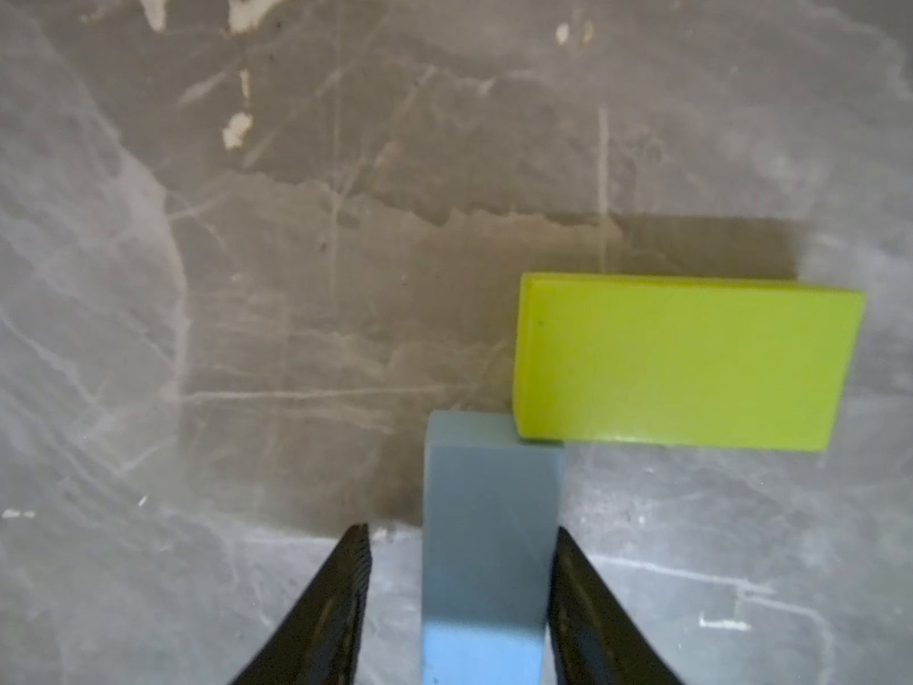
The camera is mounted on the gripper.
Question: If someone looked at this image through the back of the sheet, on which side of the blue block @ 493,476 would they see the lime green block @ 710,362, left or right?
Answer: left

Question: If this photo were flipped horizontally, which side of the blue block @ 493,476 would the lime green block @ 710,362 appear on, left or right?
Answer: left

